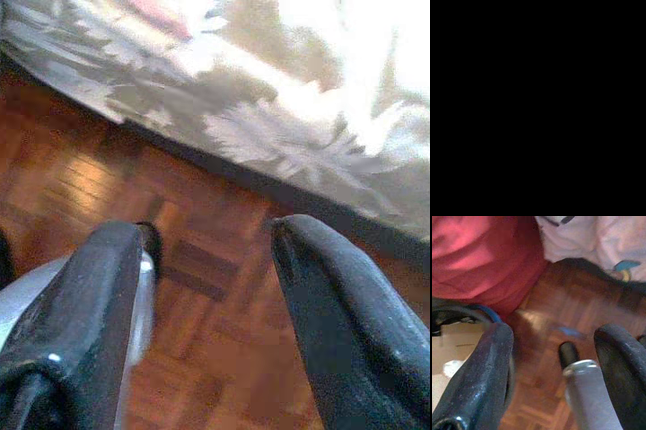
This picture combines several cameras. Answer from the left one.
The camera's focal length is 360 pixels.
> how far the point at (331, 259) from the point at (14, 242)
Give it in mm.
approximately 682 millimetres
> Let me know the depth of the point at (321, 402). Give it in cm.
approximately 7.8 centimetres
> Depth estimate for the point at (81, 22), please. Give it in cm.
approximately 27.9 centimetres
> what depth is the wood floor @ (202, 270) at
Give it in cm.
approximately 67.1 centimetres
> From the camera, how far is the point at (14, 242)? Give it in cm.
approximately 63.0 centimetres
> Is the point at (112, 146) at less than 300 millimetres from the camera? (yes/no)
no
